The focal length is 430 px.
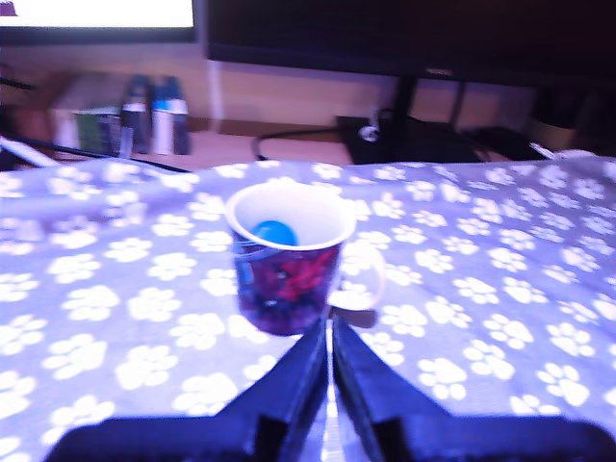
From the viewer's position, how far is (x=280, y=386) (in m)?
0.09

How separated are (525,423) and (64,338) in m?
0.29

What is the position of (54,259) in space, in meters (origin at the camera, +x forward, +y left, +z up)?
(0.334, 0.196, -0.018)

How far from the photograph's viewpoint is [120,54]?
57.7 centimetres

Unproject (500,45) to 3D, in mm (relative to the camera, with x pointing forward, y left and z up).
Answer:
(508, -221, 221)

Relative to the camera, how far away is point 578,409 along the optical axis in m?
0.27

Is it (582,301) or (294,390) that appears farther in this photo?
(582,301)

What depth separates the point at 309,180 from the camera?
1.511 feet

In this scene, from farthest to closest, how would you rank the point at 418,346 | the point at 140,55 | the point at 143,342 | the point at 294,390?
the point at 140,55
the point at 418,346
the point at 143,342
the point at 294,390

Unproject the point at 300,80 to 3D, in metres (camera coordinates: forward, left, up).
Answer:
(0.629, 0.015, 0.224)

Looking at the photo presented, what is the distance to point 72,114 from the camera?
464 millimetres

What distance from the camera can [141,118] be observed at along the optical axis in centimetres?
48.4

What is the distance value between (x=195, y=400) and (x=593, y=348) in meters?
0.28

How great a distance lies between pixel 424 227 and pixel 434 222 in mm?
17

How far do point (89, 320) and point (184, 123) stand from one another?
0.28 m

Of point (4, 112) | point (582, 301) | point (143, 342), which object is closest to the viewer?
point (143, 342)

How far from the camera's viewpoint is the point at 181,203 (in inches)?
15.84

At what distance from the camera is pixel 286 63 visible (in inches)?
19.52

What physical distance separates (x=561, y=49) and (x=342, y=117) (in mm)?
292

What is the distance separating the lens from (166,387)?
0.829ft

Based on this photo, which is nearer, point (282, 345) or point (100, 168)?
point (282, 345)

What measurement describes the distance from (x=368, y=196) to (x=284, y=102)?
10.39 inches

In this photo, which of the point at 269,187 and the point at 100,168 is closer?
the point at 269,187
